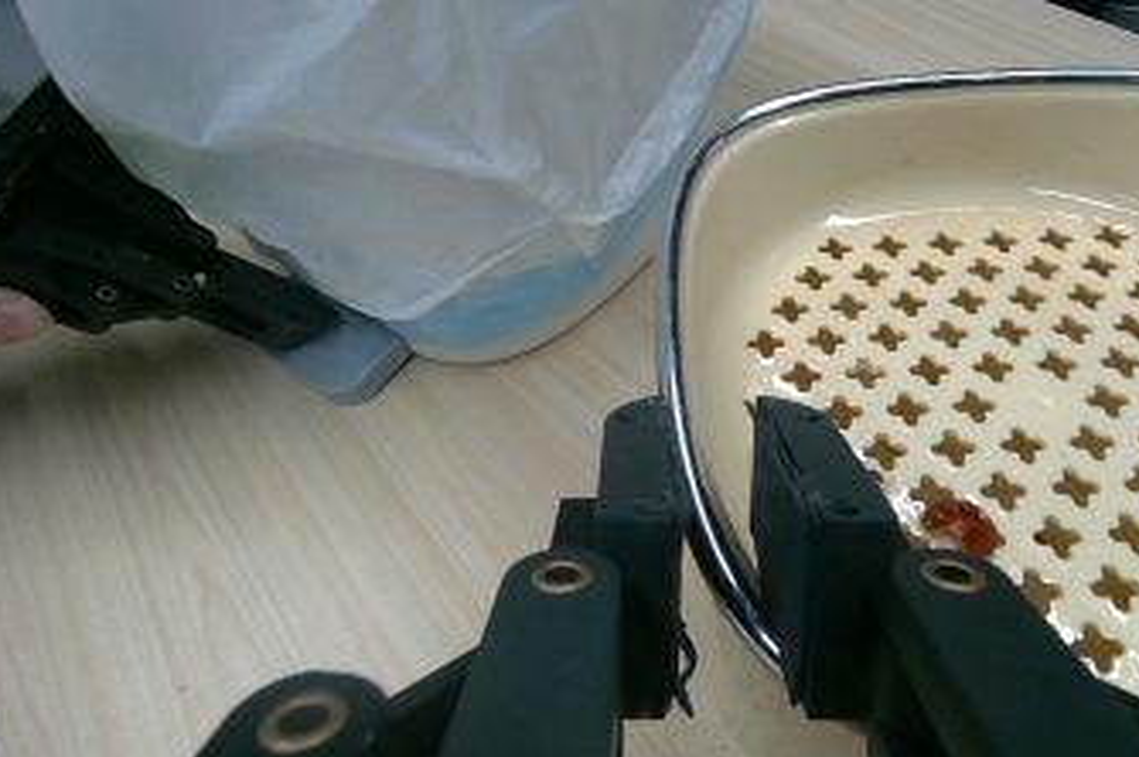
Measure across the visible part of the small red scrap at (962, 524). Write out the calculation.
Real size ≈ 1.3 cm
Endpoints: (923, 513), (1002, 535)
Size in pixels = √((1002 - 923)² + (535 - 513)²) = 82 px
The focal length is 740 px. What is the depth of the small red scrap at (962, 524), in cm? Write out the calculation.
Distance from the camera = focal length × real size / size in pixels = 740 × 1.3 / 82 = 11.7 cm
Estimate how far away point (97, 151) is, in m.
0.236
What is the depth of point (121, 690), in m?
0.222
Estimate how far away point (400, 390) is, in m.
0.287
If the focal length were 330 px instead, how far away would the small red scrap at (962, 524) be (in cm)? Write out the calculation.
Distance from the camera = focal length × real size / size in pixels = 330 × 1.3 / 82 = 5.2 cm
